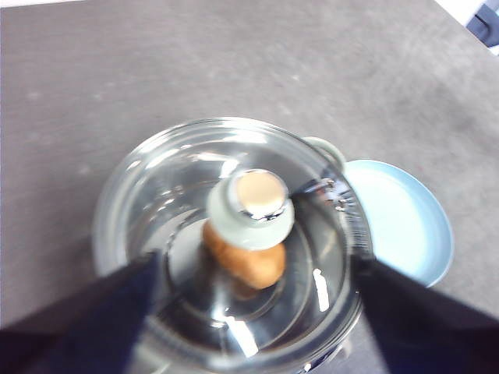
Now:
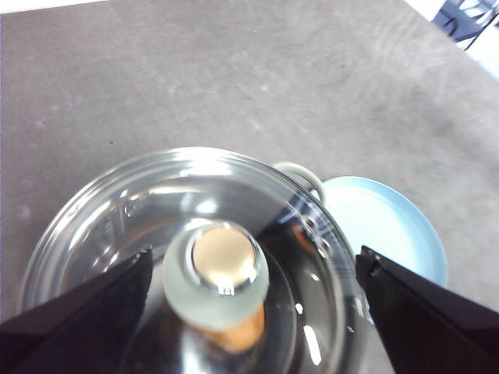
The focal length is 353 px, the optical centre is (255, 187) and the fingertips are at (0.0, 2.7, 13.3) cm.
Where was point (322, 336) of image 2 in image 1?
[331, 286]
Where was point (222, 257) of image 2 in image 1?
[258, 193]
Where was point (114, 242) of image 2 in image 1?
[163, 193]
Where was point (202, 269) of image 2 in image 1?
[242, 200]
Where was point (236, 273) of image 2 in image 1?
[268, 206]
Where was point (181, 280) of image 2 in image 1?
[224, 212]
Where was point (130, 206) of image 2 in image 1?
[179, 163]
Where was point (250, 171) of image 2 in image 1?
[282, 142]
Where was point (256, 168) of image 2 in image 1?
[288, 139]
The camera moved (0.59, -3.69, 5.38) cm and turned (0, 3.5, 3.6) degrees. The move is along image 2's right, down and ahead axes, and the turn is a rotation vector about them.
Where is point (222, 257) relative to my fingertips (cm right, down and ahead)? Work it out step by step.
Same point in image 1: (258, 193)
Lens distortion: small
Without the rotation = (258, 193) rotated by (0, -3.5, -3.6) degrees = (237, 193)
Parallax in y = 193 − 257 = -64 px
Pixels from centre = 193 − 187 = 6 px
Depth = (focal length × move down − pixels from centre × move ahead) ÷ parallax = (353 × (-3.69) − 6 × 5.38) ÷ (-64) = (-1302.57 − 32.28) ÷ (-64) = -1334.85 ÷ (-64) = 20.9 cm
Right of the camera = (x − centre x) × depth ÷ focal length = (222 − 255) × 20.9 ÷ 353 = -2.0 cm
Down from the camera = (y − centre y) × depth ÷ focal length = (257 − 187) × 20.9 ÷ 353 = 4.1 cm
Offset = (right, down, depth) − fingertips = (-2.0, 4.1, 20.9) − (0.0, 2.7, 13.3) = (-2.0, 1.4, 7.6) cm
Between the fingers? no
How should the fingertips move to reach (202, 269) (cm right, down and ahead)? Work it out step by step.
Same point in image 1: (242, 200)
Lens distortion: small
Without the rotation = (242, 200) rotated by (0, -3.5, -3.6) degrees = (221, 202)
Parallax in y = 202 − 269 = -67 px
Pixels from centre = 202 − 187 = 15 px
Depth = (focal length × move down − pixels from centre × move ahead) ÷ parallax = (353 × (-3.69) − 15 × 5.38) ÷ (-67) = (-1302.57 − 80.7) ÷ (-67) = -1383.27 ÷ (-67) = 20.6 cm
Right of the camera = (x − centre x) × depth ÷ focal length = (202 − 255) × 20.6 ÷ 353 = -3.1 cm
Down from the camera = (y − centre y) × depth ÷ focal length = (269 − 187) × 20.6 ÷ 353 = 4.8 cm
Offset = (right, down, depth) − fingertips = (-3.1, 4.8, 20.6) − (0.0, 2.7, 13.3) = (-3.1, 2.1, 7.3) cm
Between the fingers? no
